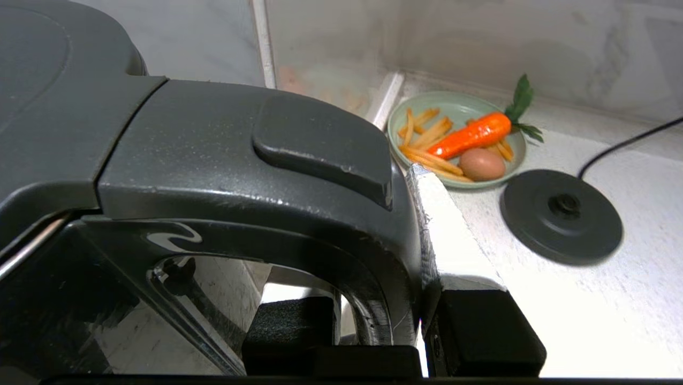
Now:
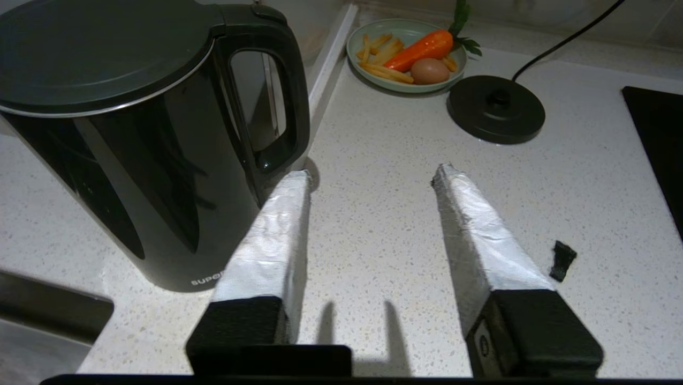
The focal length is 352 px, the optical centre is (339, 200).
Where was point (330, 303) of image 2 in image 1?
out of view
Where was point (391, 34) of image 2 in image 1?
[438, 108]
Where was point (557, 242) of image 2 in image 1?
out of view
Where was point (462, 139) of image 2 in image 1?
[517, 253]
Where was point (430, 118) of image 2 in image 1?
[480, 221]
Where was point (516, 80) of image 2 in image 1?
[584, 176]
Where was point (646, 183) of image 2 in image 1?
out of view
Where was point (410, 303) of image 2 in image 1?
out of view
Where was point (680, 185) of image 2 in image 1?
out of view
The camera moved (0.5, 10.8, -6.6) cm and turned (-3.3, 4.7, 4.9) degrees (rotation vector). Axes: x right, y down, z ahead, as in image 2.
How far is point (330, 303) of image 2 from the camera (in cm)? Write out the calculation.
Same point in image 1: out of view, so can't triangulate
Depth ≈ 34.6 cm
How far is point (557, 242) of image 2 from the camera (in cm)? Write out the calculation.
Same point in image 1: out of view, so can't triangulate
Depth ≈ 40.2 cm
